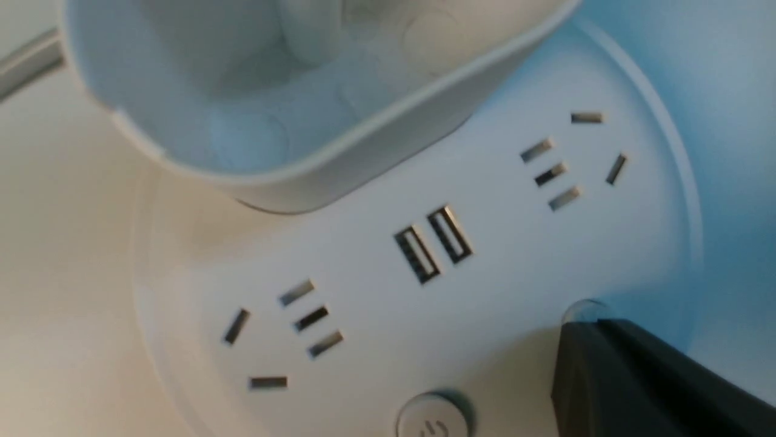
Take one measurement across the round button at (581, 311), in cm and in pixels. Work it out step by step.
Real size ~ 1.1 cm
Edges: (562, 316), (608, 306)
Apparent size = sqrt((608 - 562)**2 + (316 - 306)**2) = 47 px
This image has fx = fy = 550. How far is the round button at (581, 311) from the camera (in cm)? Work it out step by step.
Depth = focal length * real size / apparent size = 550 * 1.1 / 47 = 12.9 cm
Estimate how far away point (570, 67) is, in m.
0.127
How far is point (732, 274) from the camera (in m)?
0.159
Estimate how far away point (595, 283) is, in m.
0.126
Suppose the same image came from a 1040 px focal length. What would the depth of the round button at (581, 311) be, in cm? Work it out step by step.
Depth = focal length * real size / apparent size = 1040 * 1.1 / 47 = 24.3 cm
